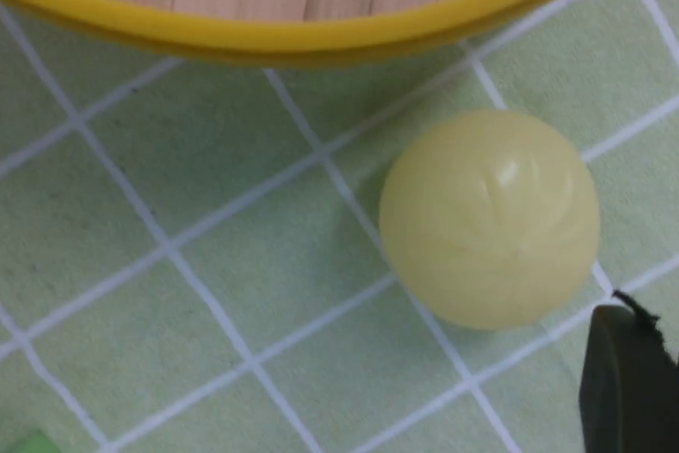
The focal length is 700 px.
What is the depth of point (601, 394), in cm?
10.1
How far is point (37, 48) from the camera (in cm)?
17.4
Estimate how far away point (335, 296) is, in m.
0.19
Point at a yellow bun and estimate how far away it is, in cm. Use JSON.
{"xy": [490, 204], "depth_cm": 15.3}
